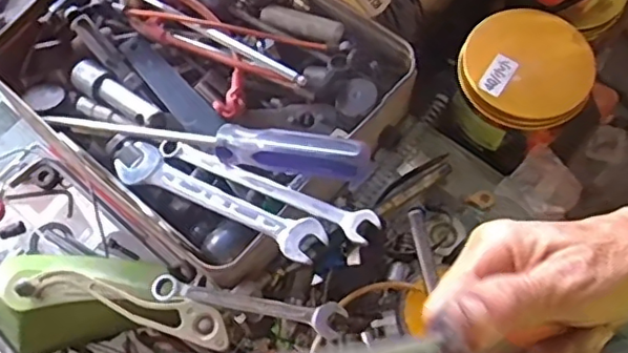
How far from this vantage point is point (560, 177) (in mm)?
426

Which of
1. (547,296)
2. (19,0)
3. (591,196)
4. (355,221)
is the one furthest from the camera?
(19,0)

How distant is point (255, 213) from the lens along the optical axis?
372mm

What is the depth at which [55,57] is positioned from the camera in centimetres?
45.0

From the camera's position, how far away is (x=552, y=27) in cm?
41.6

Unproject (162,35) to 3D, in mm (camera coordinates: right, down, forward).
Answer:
(-106, -99, 436)

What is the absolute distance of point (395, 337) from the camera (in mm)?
385

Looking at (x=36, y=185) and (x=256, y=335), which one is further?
(x=36, y=185)

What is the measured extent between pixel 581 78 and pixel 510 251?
0.178 m

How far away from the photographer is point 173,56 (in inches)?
17.67

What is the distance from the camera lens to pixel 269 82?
435 mm

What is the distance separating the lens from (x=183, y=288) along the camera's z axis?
1.232 feet

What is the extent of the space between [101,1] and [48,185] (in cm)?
13.6

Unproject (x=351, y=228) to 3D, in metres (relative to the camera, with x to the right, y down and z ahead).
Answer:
(0.021, 0.029, 0.354)

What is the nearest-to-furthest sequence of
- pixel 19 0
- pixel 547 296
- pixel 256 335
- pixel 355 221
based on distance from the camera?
pixel 547 296
pixel 355 221
pixel 256 335
pixel 19 0

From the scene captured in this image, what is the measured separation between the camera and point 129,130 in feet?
1.329

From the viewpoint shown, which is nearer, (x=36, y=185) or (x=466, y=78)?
(x=466, y=78)

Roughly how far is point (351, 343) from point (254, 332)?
0.200 ft

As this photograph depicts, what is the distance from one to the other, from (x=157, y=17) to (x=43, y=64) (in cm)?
9.3

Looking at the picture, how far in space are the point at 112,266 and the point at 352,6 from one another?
234 mm

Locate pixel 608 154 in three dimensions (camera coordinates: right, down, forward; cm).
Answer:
(26.5, -1.9, 56.1)

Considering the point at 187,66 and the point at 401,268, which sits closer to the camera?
the point at 401,268

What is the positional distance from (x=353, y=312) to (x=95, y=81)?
0.772 feet
